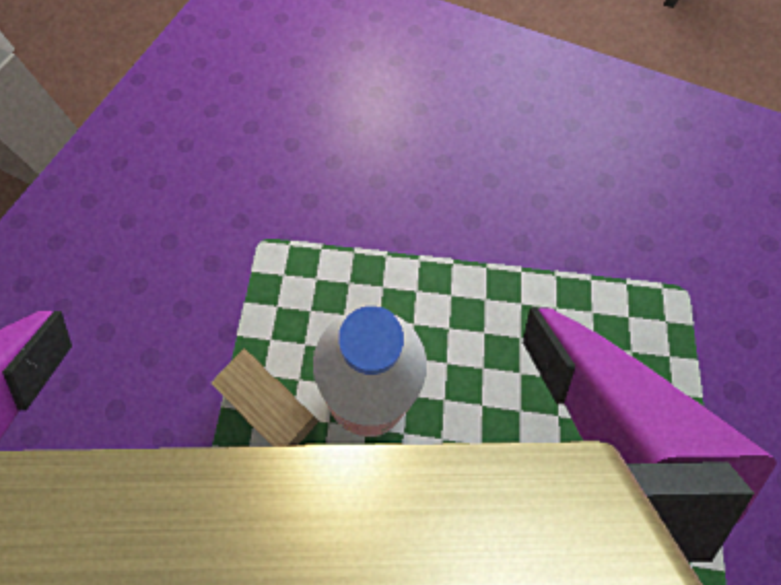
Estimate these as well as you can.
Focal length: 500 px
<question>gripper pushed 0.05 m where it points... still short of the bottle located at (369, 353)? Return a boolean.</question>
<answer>True</answer>
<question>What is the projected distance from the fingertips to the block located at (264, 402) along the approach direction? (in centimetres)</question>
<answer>18.6 cm</answer>
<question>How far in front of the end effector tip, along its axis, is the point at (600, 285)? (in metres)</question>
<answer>0.283 m</answer>
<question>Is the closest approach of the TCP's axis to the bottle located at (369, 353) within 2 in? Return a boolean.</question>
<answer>False</answer>
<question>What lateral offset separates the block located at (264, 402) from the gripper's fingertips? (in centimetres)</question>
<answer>Left by 4.3 cm</answer>
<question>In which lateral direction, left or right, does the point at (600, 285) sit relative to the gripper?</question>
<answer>Right</answer>
